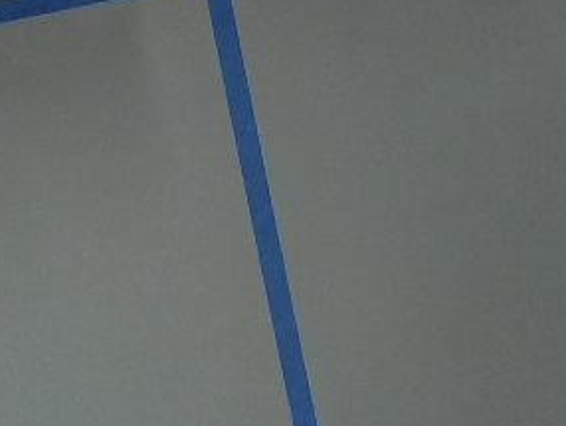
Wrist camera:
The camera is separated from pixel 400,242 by 15.3 in.
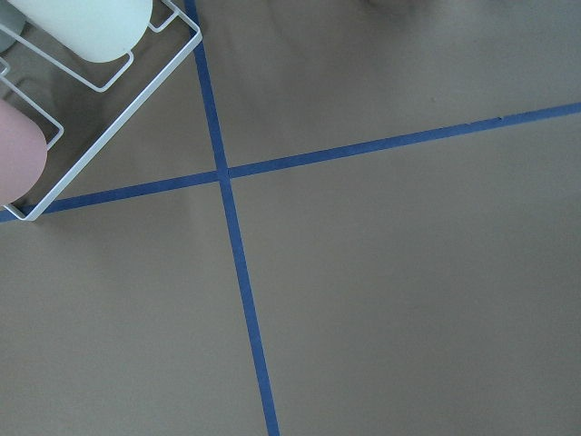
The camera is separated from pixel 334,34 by 15.4 in.
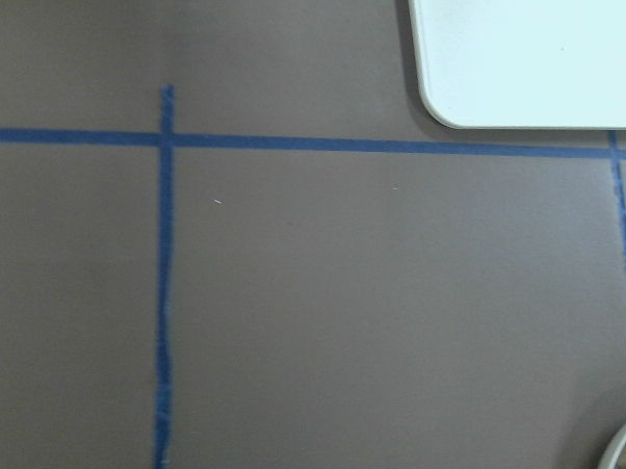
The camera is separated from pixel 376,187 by 14.6 in.
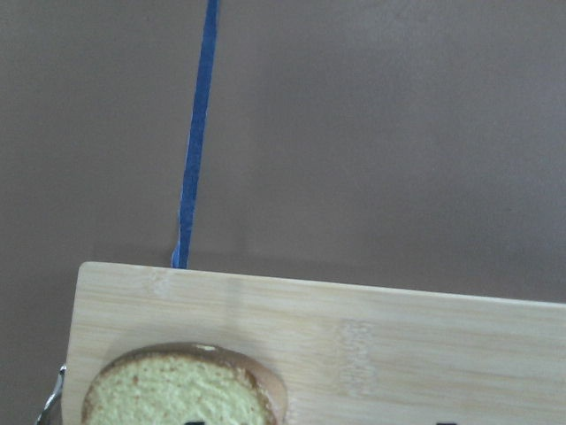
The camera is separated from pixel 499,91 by 9.1 in.
